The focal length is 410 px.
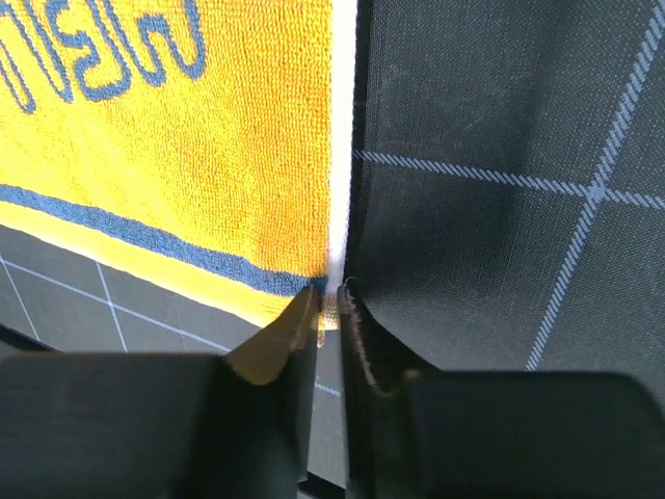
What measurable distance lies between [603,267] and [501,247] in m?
0.026

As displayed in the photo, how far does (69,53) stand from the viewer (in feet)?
0.469

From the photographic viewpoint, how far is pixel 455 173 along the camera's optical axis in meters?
0.114

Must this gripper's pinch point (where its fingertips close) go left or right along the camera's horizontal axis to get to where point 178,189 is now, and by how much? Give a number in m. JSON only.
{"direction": "left", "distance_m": 0.056}

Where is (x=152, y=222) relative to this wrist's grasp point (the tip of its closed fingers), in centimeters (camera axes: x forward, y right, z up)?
(2.1, -7.4, 2.9)

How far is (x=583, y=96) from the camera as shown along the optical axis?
9.3cm

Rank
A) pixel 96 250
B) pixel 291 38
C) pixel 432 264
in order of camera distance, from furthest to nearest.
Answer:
pixel 96 250 > pixel 432 264 > pixel 291 38

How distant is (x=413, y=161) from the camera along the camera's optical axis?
0.118 meters

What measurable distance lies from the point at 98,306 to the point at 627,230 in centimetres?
25.9

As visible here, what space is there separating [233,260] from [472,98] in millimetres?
103

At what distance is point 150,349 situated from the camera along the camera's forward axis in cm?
23.7

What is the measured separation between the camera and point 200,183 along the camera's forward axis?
0.485ft

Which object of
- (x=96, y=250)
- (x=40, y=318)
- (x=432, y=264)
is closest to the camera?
(x=432, y=264)

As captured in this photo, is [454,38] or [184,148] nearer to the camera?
[454,38]

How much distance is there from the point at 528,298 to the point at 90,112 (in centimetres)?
16.8

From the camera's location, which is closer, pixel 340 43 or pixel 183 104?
pixel 340 43

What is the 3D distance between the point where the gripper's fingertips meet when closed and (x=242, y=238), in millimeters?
38

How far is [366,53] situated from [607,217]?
7.6 cm

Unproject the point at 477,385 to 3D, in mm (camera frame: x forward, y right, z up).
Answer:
(33, 12, -11)

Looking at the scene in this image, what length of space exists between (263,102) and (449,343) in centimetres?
10.0

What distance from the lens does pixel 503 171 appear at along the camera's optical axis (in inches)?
4.27

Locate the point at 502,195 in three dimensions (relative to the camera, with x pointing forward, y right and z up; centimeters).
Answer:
(11.1, 4.6, 1.5)

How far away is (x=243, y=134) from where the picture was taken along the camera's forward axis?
0.428 ft

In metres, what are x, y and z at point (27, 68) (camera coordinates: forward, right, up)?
(0.156, -0.119, 0.070)

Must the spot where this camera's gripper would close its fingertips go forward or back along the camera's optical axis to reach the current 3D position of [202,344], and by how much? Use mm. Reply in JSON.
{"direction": "forward", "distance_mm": 60}

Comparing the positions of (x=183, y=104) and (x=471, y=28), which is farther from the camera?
(x=183, y=104)

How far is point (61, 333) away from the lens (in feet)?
0.923
